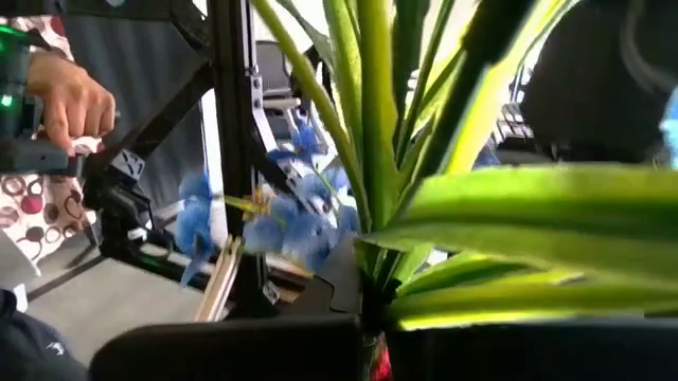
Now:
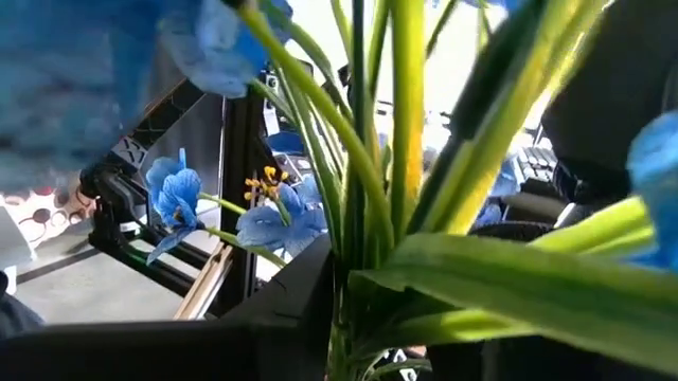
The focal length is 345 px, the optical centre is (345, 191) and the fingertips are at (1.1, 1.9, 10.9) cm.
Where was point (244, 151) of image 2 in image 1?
[239, 150]
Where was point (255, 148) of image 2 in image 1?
[250, 145]
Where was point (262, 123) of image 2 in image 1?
[252, 122]
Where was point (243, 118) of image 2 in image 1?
[233, 119]
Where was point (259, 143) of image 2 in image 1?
[252, 141]
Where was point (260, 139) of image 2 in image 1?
[252, 137]
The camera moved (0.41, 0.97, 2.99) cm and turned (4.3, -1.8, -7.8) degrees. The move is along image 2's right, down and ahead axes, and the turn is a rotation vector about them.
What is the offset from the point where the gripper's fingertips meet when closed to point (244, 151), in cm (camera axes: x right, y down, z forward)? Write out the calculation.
In image 1: (239, 150)
Lens distortion: small
With the camera's turn undone = (239, 150) rotated by (-4.3, 1.8, 7.8) degrees = (256, 163)
Disparity in x = 256 − 244 = 12 px
Pixels from centre = 256 − 345 = -89 px
Depth = (focal length × move right − pixels from centre × move ahead) / disparity = (345 × 0.41 − (-89) × 2.99) / 12 = (141.45 − (-266.11)) / 12 = 407.56 / 12 = 34.0 cm
Right of the camera = (x − centre x) × depth / focal length = (244 − 345) × 34.0 / 345 = -10.0 cm
Down from the camera = (y − centre y) × depth / focal length = (151 − 191) × 34.0 / 345 = -3.9 cm
From the fingertips = (right, down, depth) − fingertips = (-10.0, -3.9, 34.0) − (1.1, 1.9, 10.9) = (-11.1, -5.8, 23.1) cm
Is that point where the fingertips would close? no
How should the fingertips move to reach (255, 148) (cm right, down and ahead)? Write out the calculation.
In image 1: (250, 145)
Lens distortion: small, but the shift is too small to rely on once the turn is undone
Depth ≈ 33.2 cm
Right of the camera = (x − centre x) × depth / focal length = (255 − 345) × 33.2 / 345 = -8.7 cm
Down from the camera = (y − centre y) × depth / focal length = (148 − 191) × 33.2 / 345 = -4.1 cm
From the fingertips = (right, down, depth) − fingertips = (-8.7, -4.1, 33.2) − (1.1, 1.9, 10.9) = (-9.8, -6.0, 22.3) cm
Is that point where the fingertips would close? no
